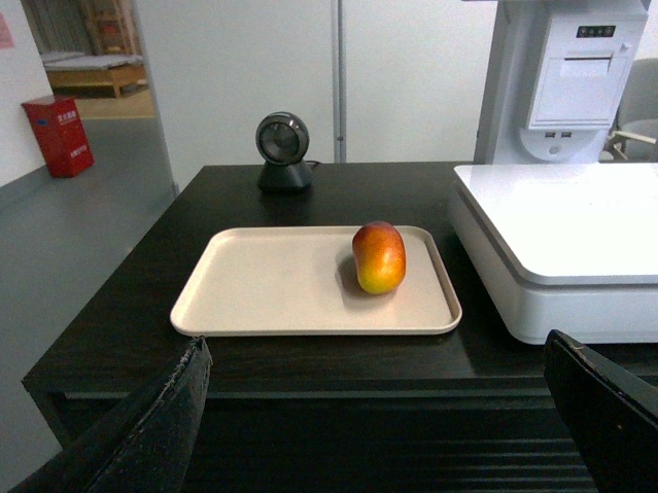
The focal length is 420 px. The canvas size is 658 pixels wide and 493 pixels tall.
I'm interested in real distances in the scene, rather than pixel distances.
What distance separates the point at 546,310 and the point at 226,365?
29.0cm

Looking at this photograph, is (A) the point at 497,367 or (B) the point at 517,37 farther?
(B) the point at 517,37

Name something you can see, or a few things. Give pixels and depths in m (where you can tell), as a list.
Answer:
- dark red mango (380, 257): 0.443 m
- beige tray (276, 288): 0.482 m
- white scale (576, 226)
- round black scanner (282, 150): 0.717 m

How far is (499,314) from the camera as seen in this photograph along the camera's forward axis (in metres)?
0.40

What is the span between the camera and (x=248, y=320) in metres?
0.43

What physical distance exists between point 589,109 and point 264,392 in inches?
22.59

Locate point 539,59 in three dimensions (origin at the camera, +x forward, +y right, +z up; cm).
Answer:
(54.9, 28.1, 25.1)

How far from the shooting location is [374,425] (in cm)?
39.3

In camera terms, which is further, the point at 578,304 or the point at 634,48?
the point at 634,48

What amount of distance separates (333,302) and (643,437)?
391 mm

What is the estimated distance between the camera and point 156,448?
77 millimetres

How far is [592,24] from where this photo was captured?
52.6 cm

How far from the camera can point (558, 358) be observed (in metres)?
0.09

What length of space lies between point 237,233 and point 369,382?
1.041ft

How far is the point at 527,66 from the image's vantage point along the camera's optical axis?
0.57 meters

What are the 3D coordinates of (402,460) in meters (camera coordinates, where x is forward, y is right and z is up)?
(0.416, 0.075, -0.220)

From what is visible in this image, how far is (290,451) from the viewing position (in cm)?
41.5

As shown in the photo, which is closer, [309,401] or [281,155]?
[309,401]
